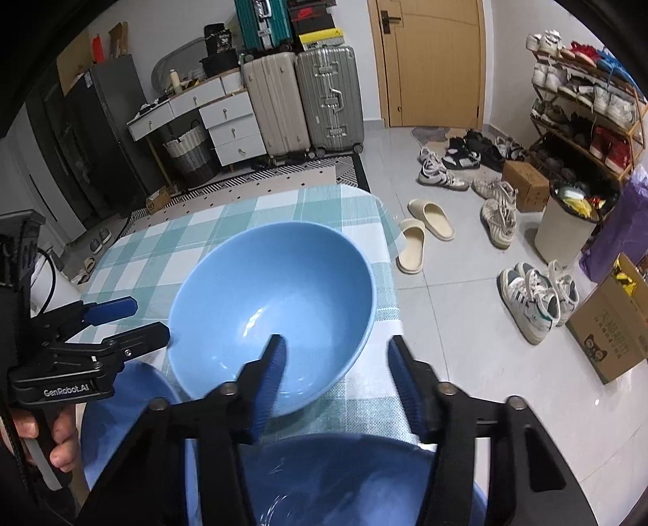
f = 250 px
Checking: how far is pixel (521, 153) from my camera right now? It's 1355 millimetres away.
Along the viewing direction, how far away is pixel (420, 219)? 1183 millimetres, roughly.
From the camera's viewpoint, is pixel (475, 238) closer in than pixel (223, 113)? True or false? true
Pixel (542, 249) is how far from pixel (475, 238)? Around 388 millimetres, point to point.
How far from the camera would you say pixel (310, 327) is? Depth: 282 millimetres.
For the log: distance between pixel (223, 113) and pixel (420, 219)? approx 1639 millimetres
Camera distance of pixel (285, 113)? 1495 millimetres or so.
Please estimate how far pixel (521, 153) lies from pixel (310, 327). Roughly 2115 millimetres in a straight line.
